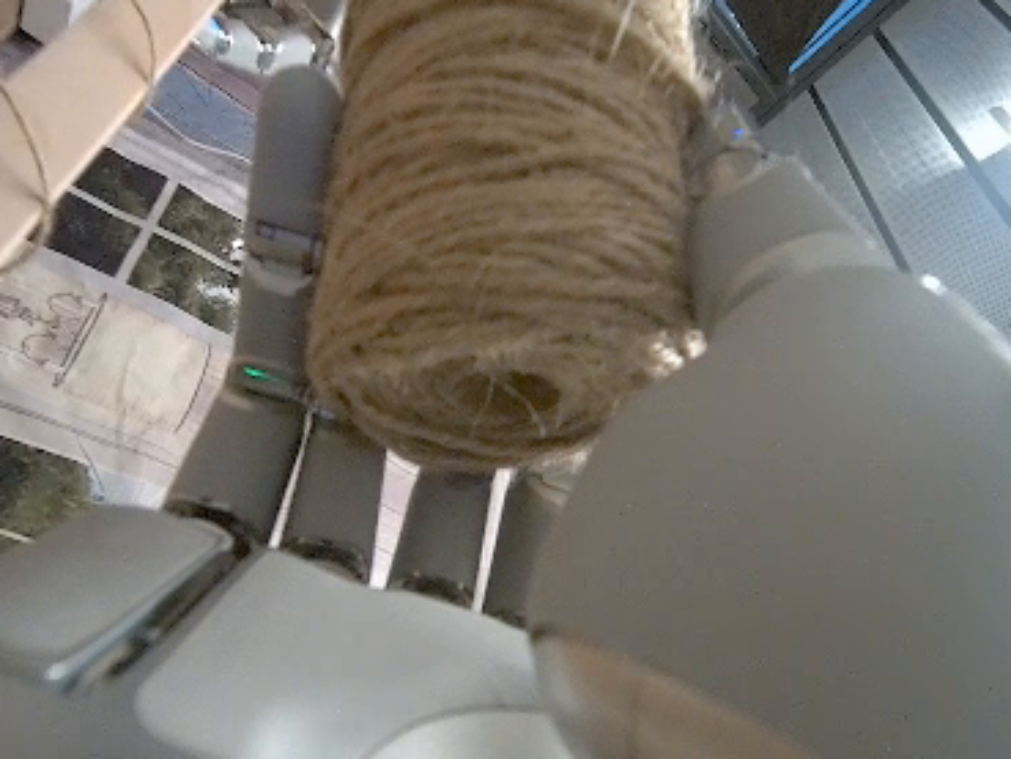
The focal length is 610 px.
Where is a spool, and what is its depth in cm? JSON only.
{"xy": [513, 179], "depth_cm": 8.7}
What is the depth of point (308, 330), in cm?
10.7
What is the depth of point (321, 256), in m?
0.105
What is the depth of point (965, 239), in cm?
133.6
